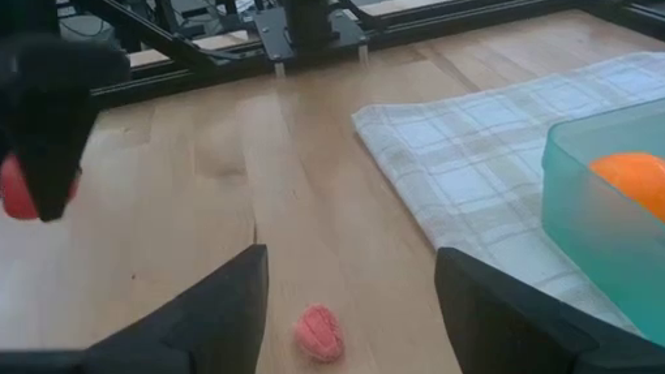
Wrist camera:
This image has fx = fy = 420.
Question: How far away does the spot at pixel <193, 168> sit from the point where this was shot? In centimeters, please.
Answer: 38.4 cm

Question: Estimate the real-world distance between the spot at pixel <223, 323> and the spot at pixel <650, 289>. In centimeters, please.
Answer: 21.5 cm

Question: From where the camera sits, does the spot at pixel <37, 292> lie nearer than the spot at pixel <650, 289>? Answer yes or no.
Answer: No

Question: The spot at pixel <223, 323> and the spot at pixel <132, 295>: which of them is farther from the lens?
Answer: The spot at pixel <132, 295>

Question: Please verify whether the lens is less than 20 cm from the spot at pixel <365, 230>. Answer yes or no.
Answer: No

